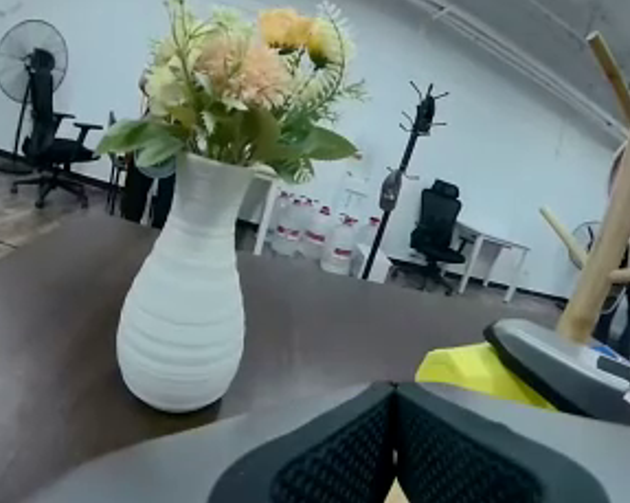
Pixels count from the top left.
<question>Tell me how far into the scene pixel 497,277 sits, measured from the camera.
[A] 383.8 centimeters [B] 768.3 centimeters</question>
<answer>[A]</answer>
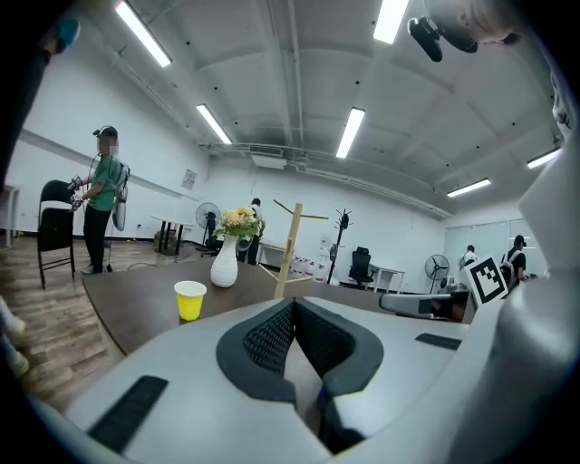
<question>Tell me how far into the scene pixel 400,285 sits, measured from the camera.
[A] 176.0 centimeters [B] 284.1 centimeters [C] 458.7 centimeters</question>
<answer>[B]</answer>
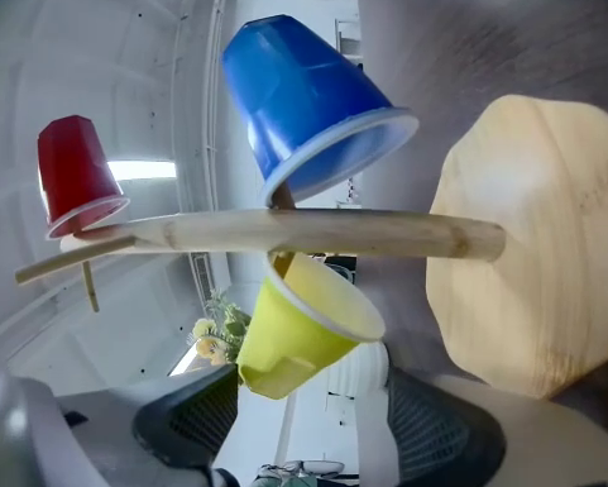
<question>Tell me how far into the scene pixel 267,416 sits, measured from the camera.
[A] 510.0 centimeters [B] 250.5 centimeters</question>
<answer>[B]</answer>
